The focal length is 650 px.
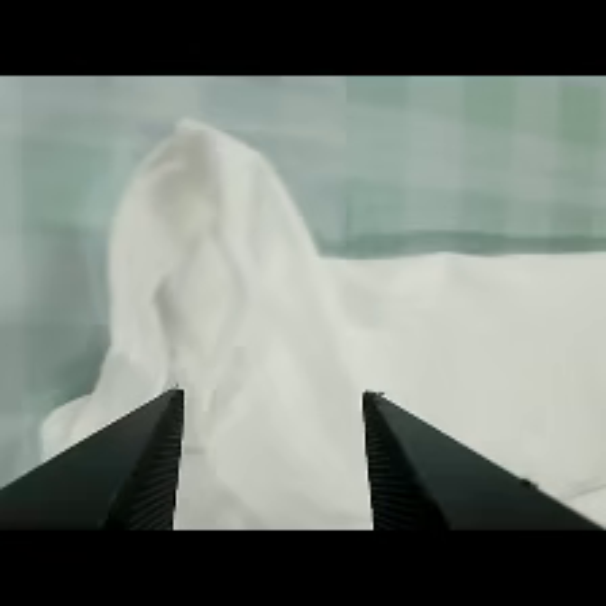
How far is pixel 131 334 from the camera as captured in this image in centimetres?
29.3

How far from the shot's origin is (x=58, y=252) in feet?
0.904

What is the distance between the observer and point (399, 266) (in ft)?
1.182

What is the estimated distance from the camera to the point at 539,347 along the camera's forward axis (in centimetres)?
42.0

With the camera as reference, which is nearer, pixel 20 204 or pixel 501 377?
pixel 20 204

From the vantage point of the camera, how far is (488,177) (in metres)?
0.384

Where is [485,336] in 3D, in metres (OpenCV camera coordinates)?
(0.124, 0.014, 0.397)

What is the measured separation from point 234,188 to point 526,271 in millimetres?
203

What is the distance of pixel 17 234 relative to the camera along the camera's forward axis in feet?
0.876

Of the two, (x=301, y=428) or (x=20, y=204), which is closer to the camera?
(x=20, y=204)

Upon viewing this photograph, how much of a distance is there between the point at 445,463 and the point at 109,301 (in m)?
0.224

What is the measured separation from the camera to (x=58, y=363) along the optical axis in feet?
0.920

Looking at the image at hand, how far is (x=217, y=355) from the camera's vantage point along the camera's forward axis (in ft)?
1.033

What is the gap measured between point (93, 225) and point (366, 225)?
14.3 centimetres

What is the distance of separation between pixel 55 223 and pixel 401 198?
183 mm

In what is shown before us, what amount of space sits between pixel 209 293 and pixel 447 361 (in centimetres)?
15.7

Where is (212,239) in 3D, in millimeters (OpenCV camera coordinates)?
(-33, -35, 307)

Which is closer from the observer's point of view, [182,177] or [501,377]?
[182,177]

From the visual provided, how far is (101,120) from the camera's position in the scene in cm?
27.8

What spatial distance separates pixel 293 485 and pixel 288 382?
0.057 m

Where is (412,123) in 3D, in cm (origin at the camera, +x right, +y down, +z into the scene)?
(7.1, -10.4, 35.5)
